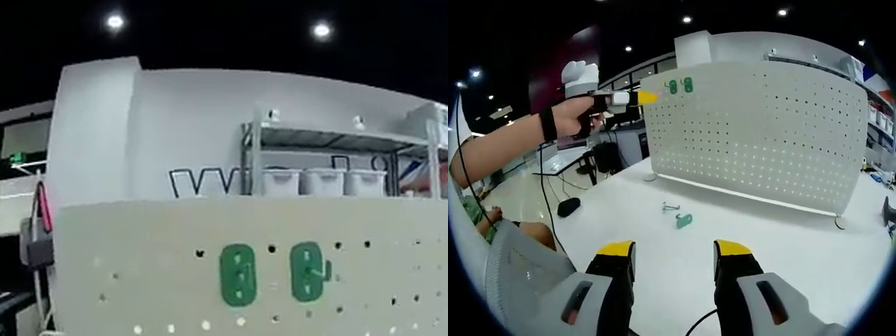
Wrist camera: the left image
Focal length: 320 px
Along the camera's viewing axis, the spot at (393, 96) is 3049 mm out.
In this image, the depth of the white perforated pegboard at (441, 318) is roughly 219 mm.
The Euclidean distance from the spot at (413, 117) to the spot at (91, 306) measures 3168 mm.
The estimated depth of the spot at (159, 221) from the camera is 221 mm.
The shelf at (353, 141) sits 2505 mm from the camera.
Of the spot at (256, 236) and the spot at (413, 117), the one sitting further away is the spot at (413, 117).
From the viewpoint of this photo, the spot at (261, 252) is 221 mm away.
